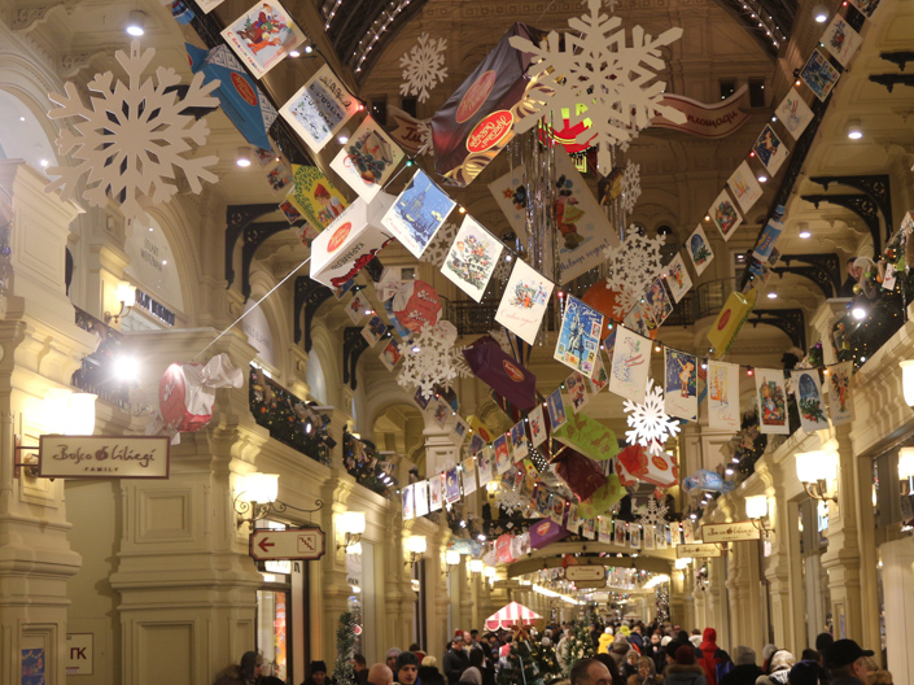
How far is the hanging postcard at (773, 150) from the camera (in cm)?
828.1
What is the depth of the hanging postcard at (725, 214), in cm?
907.0
